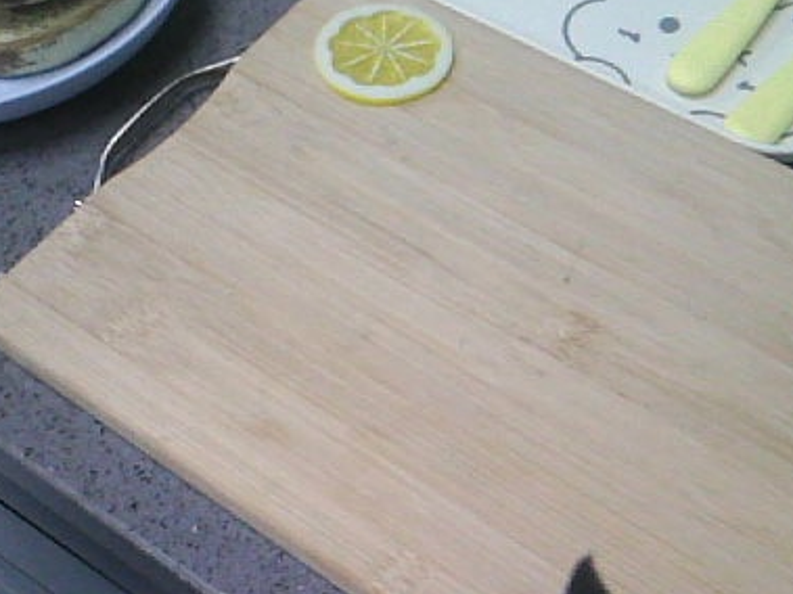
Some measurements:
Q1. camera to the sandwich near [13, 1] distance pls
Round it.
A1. 43 cm

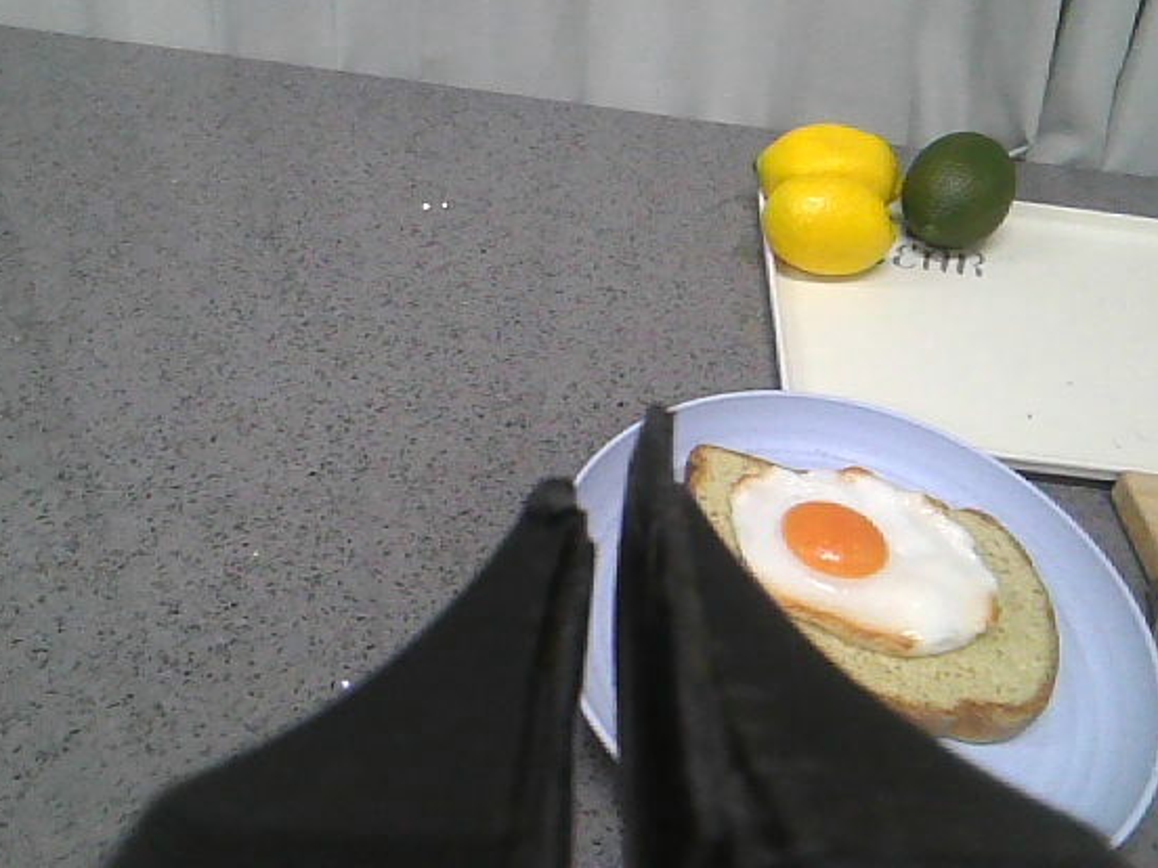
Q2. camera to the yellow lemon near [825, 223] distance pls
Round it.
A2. 58 cm

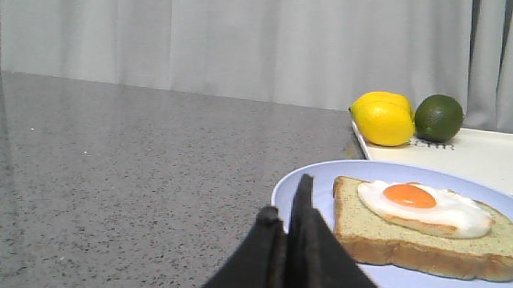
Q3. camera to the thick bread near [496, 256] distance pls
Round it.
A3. 31 cm

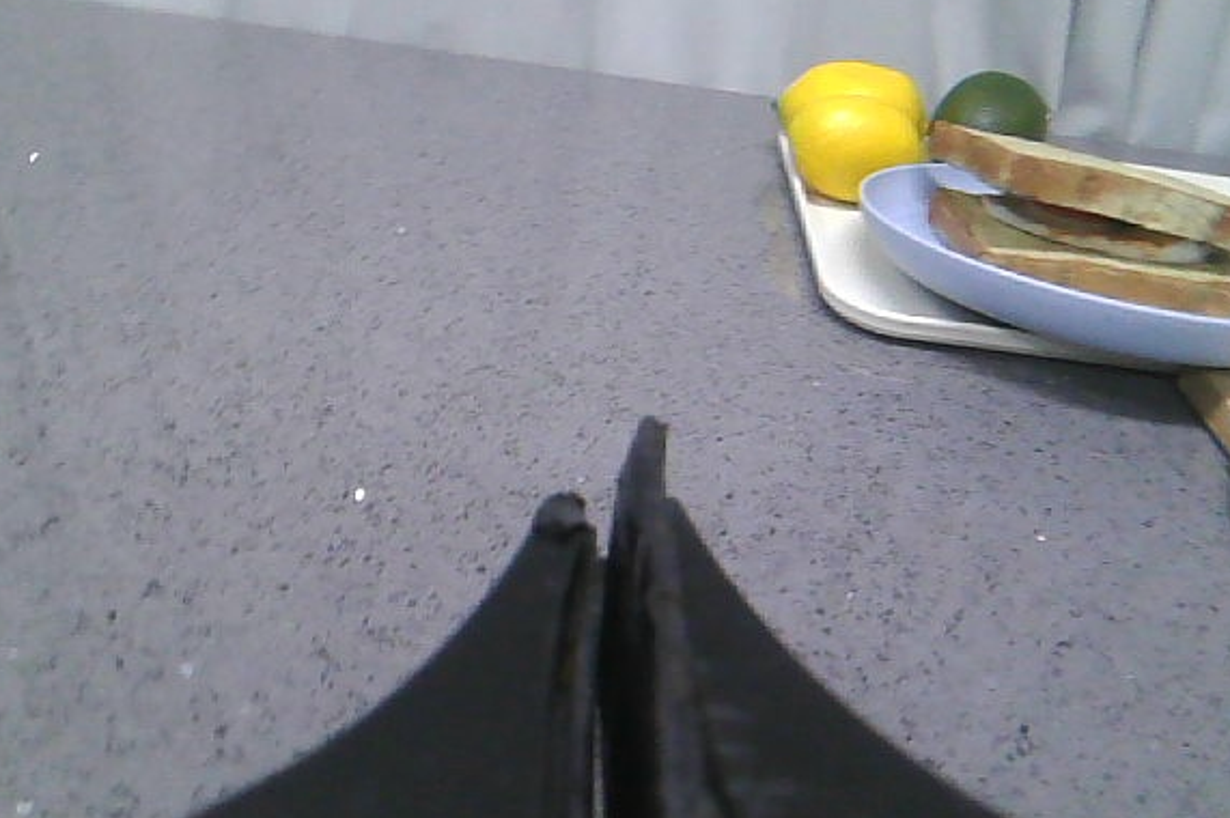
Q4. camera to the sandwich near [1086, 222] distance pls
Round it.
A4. 50 cm

